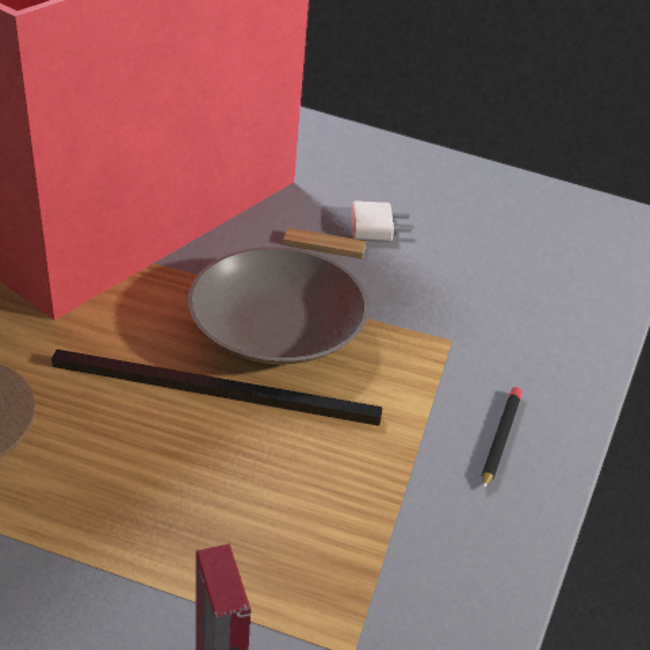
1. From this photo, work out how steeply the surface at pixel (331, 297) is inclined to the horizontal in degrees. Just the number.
36
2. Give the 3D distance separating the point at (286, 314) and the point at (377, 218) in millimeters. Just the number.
131
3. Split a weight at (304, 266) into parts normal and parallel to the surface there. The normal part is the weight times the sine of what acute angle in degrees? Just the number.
41
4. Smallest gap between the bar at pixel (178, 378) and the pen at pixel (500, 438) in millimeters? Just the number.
67
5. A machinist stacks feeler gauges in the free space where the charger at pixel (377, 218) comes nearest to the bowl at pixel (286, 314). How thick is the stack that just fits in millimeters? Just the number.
64
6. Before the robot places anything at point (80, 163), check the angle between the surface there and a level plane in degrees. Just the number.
90
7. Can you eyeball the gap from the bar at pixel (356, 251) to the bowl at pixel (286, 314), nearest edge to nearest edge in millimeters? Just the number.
41
